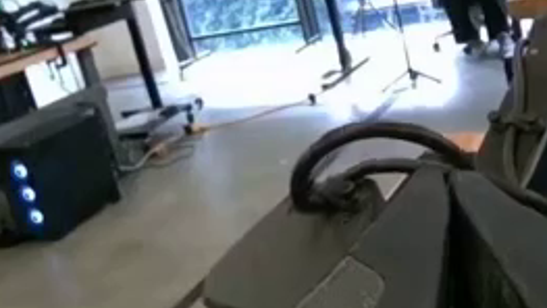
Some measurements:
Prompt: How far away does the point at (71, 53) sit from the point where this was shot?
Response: roughly 342 centimetres

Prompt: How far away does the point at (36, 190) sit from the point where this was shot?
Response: roughly 311 centimetres

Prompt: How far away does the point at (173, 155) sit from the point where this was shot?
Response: roughly 397 centimetres

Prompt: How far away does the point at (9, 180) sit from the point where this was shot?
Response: roughly 314 centimetres

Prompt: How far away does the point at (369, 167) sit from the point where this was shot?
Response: roughly 25 centimetres

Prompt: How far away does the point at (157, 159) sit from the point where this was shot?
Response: roughly 400 centimetres

